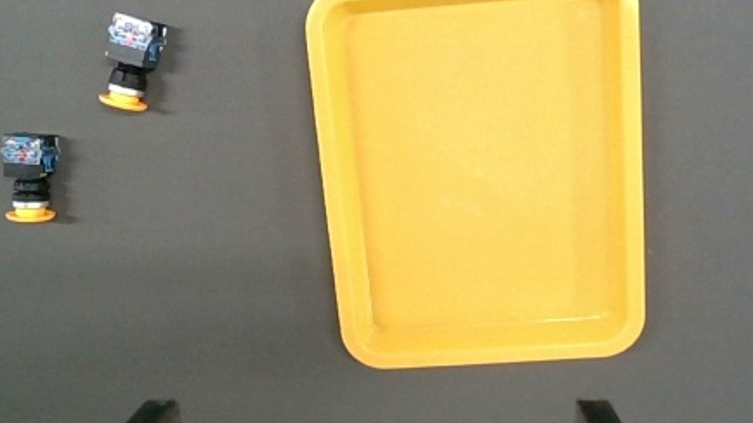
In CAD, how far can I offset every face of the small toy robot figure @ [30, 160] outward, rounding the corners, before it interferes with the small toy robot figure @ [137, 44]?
~7 centimetres.
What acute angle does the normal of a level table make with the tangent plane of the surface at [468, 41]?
~90 deg.
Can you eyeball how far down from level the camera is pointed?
~75 deg.
